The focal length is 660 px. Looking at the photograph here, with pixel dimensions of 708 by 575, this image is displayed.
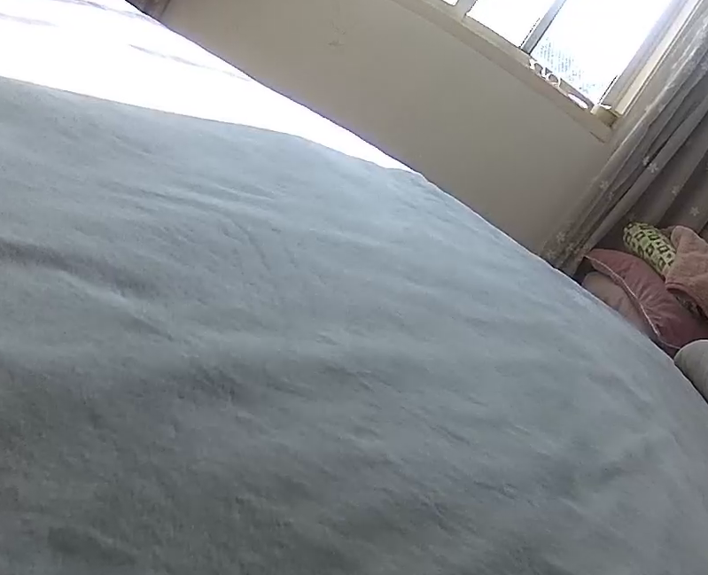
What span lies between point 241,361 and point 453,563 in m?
0.108

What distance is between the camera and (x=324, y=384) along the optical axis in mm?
270

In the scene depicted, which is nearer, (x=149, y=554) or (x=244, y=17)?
(x=149, y=554)

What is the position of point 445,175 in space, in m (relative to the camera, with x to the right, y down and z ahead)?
(0.320, -0.400, 2.298)

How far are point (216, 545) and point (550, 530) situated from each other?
182 mm

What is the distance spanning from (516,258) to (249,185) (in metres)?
0.688

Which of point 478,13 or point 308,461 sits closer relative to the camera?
point 308,461

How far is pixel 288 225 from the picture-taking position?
45.0 cm

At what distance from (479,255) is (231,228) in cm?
52.5

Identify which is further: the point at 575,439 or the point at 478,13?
the point at 478,13

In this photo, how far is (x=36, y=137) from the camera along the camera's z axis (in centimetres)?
34.6

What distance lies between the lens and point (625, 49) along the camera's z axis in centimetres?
231.7

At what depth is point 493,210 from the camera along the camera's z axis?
2314mm

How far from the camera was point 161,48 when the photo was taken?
3.207ft

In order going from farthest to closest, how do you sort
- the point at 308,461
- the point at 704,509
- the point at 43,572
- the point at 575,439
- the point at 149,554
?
the point at 704,509 → the point at 575,439 → the point at 308,461 → the point at 149,554 → the point at 43,572

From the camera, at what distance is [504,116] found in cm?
225.3

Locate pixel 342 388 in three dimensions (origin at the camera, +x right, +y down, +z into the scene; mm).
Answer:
(-5, 43, 277)

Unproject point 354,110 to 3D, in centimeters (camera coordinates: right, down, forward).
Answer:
(0.8, -62.3, 225.5)

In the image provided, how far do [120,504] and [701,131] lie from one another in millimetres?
2412

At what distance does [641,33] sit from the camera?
2287mm

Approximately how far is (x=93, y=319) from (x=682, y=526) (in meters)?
0.417

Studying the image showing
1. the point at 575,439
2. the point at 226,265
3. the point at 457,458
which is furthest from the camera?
the point at 575,439

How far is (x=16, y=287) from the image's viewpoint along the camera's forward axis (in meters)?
0.204
